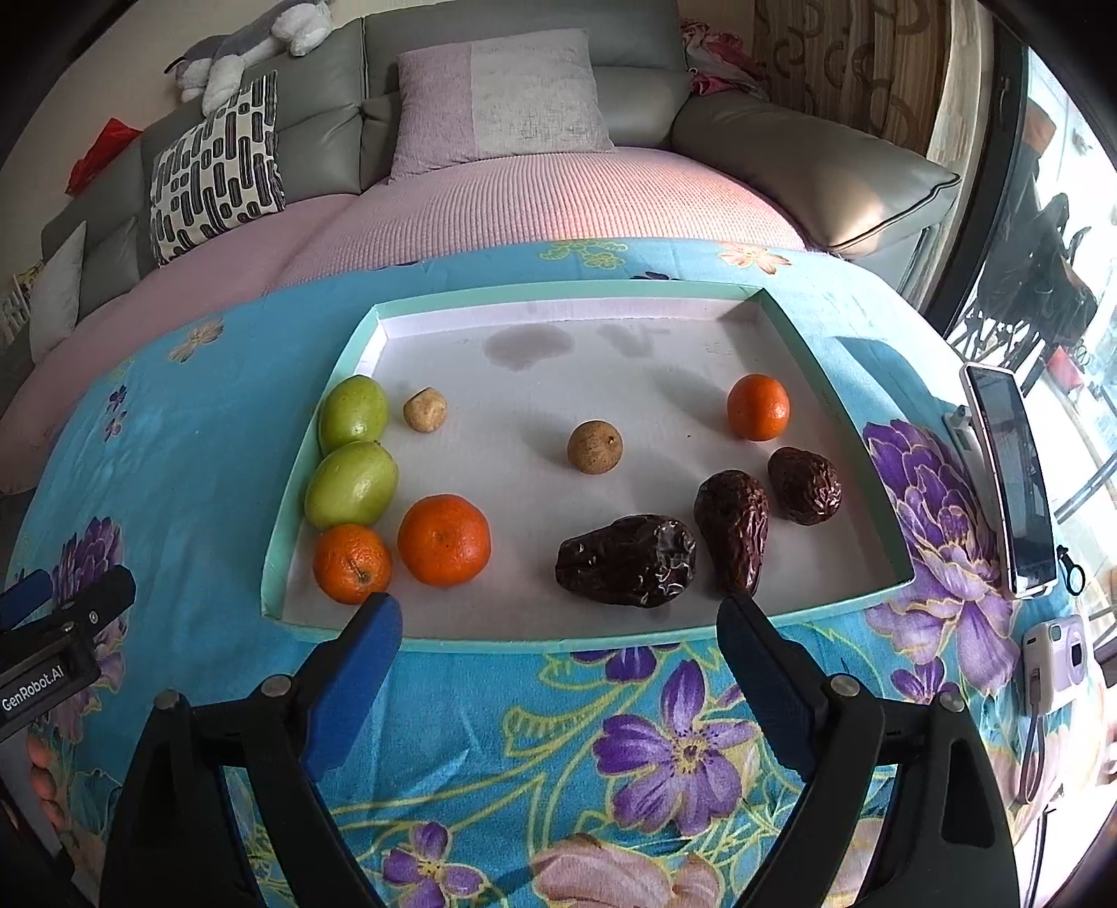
If this photo were turned upside down, would the dark wrinkled date at pixel [637, 559] show up to the right or left of the pale lumpy fruit at pixel [424, 411]?
A. left B. right
A. left
If the dark wrinkled date at pixel [637, 559] is dragged toward the orange at pixel [444, 543], which side of the dark wrinkled date at pixel [637, 559] trails, left or right?
A. right B. left
A. right
If the pale lumpy fruit at pixel [424, 411] and the round brown fruit at pixel [595, 445] were packed into a tray keeping their left-to-right order from the photo, which end would the round brown fruit at pixel [595, 445] go in, left or right?
A. right B. left
A. right
